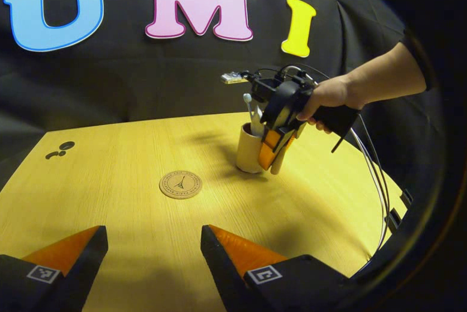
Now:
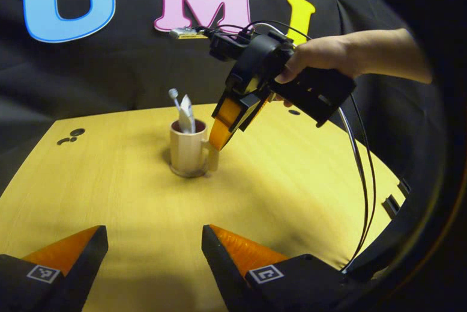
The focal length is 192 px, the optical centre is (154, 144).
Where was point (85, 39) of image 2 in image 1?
[73, 47]
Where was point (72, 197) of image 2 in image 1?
[57, 216]
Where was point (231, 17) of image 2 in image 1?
[228, 22]
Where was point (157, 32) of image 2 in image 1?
[148, 39]
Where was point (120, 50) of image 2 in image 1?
[110, 58]
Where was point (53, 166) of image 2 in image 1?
[40, 182]
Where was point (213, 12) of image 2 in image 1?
[208, 17]
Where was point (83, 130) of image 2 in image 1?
[72, 144]
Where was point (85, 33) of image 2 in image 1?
[73, 41]
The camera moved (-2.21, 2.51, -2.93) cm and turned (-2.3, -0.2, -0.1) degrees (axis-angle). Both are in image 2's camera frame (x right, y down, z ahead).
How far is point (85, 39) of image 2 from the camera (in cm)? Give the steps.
In image 1: (73, 47)
Lens distortion: too large to triangulate
Estimated depth ~ 47.2 cm
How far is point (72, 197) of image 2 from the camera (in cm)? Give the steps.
In image 1: (57, 216)
Lens distortion: too large to triangulate
Estimated depth ~ 35.9 cm
